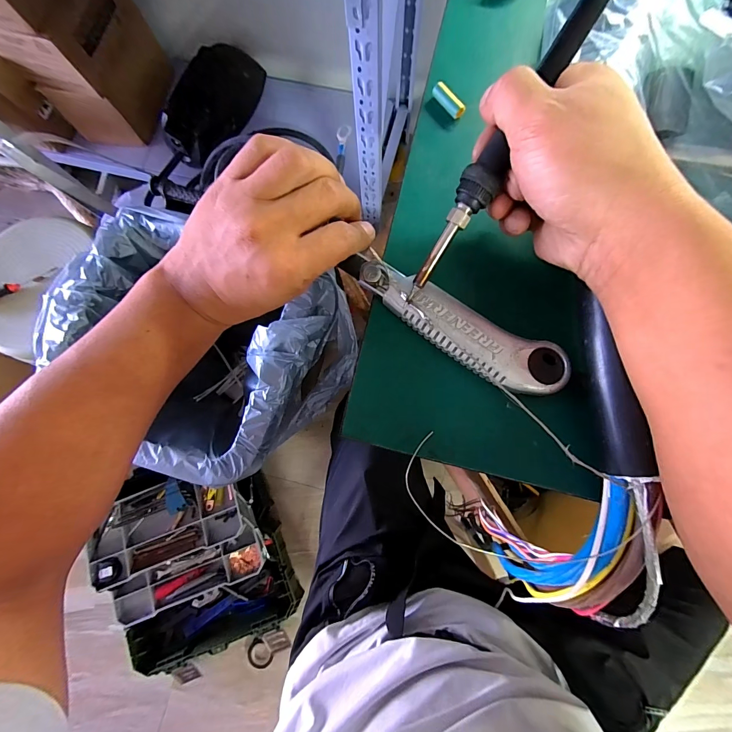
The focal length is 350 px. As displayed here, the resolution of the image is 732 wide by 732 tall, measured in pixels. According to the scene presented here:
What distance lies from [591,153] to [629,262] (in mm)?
51

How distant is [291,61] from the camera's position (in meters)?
1.047

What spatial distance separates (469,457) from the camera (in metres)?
0.232

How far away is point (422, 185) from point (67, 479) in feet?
0.960

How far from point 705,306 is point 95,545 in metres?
1.167

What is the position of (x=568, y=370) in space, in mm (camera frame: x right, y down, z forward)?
(127, 3, 219)

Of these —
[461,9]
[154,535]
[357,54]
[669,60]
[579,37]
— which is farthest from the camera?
[154,535]

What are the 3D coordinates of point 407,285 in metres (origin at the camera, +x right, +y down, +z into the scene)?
(0.027, -0.053, 0.228)

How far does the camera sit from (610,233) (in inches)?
6.40

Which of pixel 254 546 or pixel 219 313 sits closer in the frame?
pixel 219 313

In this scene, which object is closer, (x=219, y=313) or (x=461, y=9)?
(x=219, y=313)

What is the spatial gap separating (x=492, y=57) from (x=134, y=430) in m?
0.381

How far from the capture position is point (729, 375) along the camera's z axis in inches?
5.70

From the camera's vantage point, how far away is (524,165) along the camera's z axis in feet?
0.565

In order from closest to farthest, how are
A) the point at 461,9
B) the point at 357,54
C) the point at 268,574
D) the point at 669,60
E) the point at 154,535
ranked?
1. the point at 669,60
2. the point at 461,9
3. the point at 357,54
4. the point at 154,535
5. the point at 268,574

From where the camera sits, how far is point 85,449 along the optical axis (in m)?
0.192

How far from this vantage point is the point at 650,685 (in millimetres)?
411

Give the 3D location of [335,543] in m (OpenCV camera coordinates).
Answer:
(-0.041, 0.240, 0.472)

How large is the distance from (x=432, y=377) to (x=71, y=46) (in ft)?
3.773

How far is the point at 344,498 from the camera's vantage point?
49.3cm

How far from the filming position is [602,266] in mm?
175

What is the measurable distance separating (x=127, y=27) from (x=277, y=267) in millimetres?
1229

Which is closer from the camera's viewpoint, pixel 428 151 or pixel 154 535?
pixel 428 151
